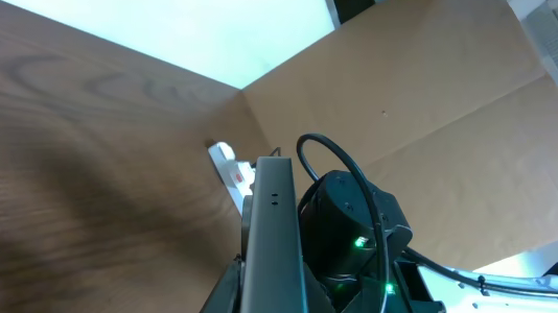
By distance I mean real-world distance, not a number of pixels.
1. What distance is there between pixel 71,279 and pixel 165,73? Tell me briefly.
19.3 inches
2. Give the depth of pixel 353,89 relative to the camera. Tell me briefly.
40.9 inches or so.
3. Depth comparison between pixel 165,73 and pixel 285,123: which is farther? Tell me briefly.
That's pixel 285,123.
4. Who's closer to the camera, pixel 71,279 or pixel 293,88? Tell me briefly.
The closer one is pixel 71,279.
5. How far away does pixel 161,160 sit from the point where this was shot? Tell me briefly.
Depth: 21.3 inches.
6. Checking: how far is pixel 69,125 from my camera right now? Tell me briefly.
Its depth is about 15.8 inches.
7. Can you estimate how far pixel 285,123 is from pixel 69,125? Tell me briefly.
Around 29.7 inches, point to point.
